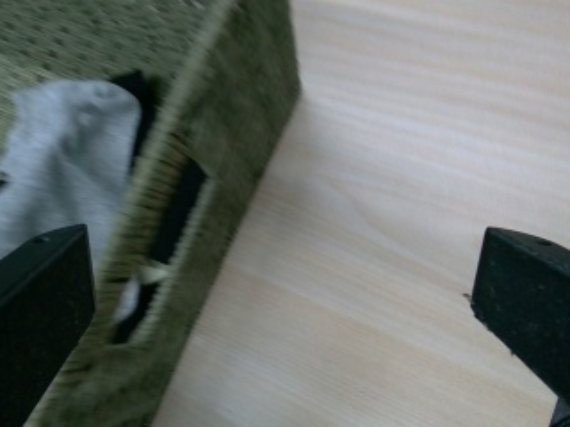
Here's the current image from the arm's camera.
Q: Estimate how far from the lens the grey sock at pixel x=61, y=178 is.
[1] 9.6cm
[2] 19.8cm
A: [2]
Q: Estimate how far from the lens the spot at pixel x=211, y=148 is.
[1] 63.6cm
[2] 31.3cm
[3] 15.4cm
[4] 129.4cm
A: [3]
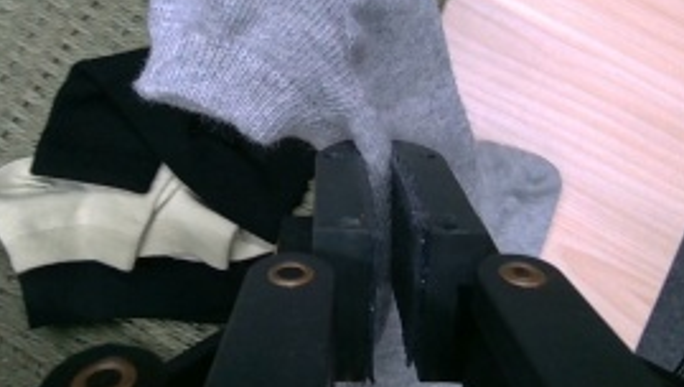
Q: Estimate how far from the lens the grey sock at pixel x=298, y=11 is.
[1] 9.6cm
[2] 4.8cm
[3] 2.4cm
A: [1]
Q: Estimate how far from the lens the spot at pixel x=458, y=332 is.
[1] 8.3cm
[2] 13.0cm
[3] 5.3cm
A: [1]
